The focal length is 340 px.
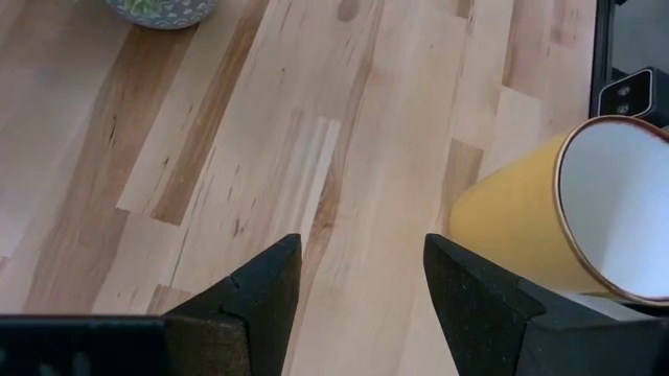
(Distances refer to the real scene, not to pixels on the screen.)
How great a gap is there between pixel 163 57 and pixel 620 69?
0.43 meters

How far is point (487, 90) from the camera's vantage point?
0.31 meters

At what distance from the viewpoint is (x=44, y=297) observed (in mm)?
208

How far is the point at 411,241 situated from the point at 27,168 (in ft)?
0.89

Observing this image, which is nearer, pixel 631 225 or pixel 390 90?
pixel 631 225

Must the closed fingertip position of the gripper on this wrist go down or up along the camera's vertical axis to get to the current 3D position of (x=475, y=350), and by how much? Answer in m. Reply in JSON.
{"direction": "down", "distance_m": 0.017}

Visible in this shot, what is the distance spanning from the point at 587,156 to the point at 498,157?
0.13 meters

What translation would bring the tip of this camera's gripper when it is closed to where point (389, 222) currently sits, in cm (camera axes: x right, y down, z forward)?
(3.0, 0.6, 15.2)

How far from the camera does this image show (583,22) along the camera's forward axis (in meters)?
0.35

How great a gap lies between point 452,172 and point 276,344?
238 mm

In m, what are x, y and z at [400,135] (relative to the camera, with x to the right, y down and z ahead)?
(0.053, -0.046, 0.280)

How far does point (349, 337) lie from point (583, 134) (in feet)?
0.62

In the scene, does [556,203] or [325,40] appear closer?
[556,203]

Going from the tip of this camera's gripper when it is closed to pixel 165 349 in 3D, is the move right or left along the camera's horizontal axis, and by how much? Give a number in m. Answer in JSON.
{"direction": "left", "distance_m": 0.028}

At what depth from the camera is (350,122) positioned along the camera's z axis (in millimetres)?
274

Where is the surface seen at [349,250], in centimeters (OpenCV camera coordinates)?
(1.0, 4.4, 25.1)

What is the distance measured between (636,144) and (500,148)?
12.2 cm

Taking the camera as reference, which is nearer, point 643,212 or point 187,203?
point 643,212

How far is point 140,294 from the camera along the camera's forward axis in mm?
218

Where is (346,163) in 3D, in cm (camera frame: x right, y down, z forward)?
(0.8, -2.1, 26.5)

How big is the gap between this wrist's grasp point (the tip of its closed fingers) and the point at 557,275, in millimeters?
126

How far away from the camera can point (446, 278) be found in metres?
0.09

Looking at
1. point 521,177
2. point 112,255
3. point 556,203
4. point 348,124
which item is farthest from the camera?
point 348,124

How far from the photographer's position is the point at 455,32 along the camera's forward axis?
1.031 feet

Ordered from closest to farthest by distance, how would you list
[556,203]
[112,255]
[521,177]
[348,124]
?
[556,203] < [521,177] < [112,255] < [348,124]

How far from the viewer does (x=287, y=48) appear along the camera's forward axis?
0.28 m

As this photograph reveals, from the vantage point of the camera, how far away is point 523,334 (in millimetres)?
61
